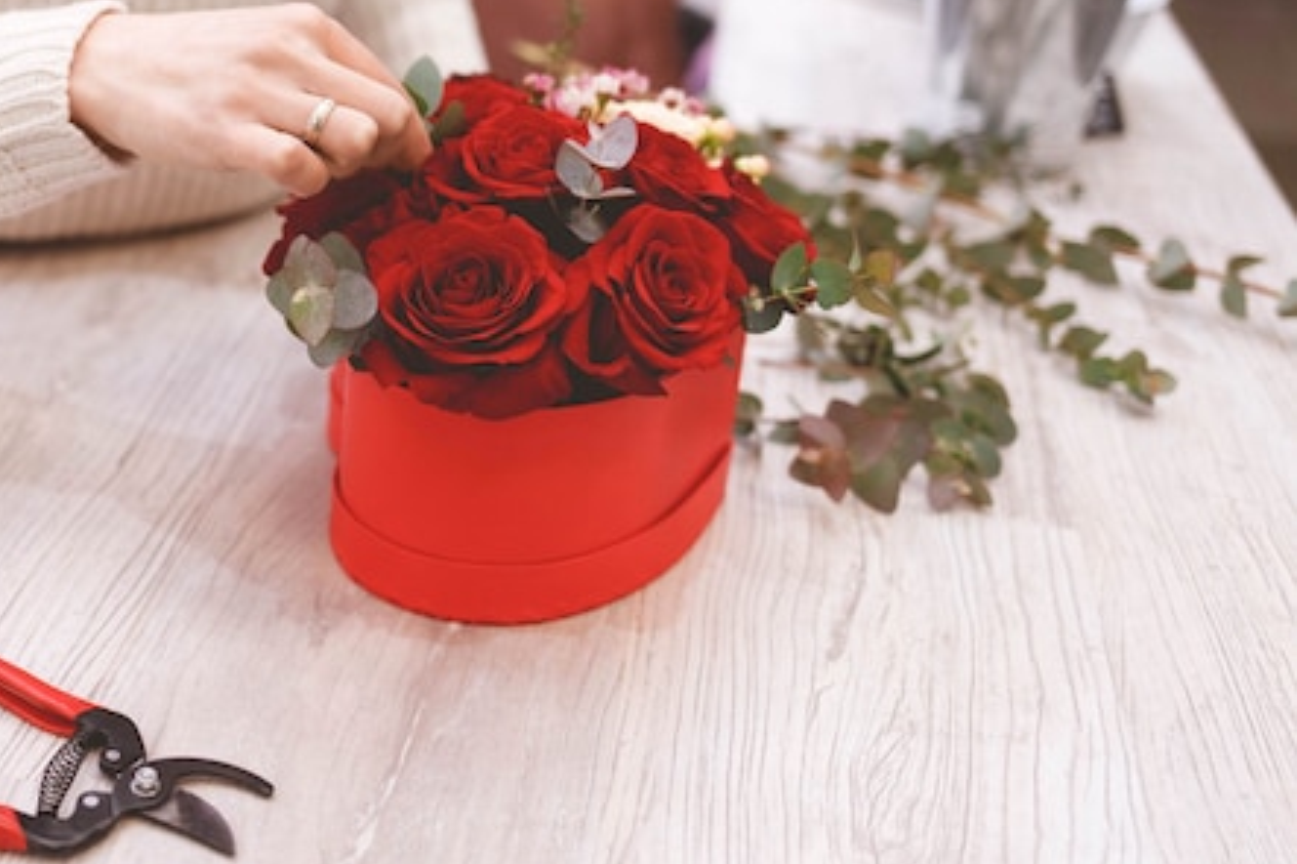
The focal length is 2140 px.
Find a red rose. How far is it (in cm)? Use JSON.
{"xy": [469, 314], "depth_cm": 83.9}
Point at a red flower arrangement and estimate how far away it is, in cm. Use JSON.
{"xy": [534, 247], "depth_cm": 85.8}
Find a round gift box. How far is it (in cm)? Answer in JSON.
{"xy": [525, 496], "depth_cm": 90.3}
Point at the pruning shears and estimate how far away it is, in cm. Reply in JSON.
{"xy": [57, 786], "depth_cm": 82.8}
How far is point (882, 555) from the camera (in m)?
0.99
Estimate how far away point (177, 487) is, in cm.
101.2
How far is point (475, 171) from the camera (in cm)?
90.1
